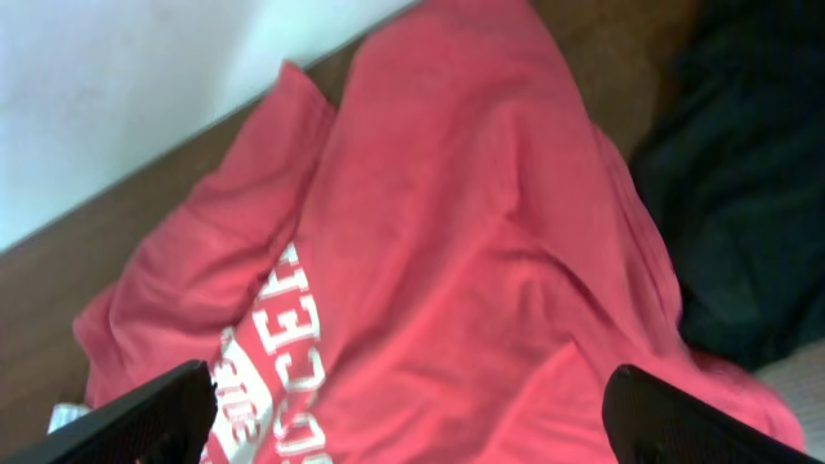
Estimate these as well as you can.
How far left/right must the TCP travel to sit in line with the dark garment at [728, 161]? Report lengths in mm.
216 mm right.
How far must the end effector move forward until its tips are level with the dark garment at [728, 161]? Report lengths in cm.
20.5 cm.
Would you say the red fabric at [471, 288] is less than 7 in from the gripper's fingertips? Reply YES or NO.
NO.
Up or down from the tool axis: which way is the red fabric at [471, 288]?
Down.
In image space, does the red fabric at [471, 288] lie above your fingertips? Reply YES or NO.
YES.
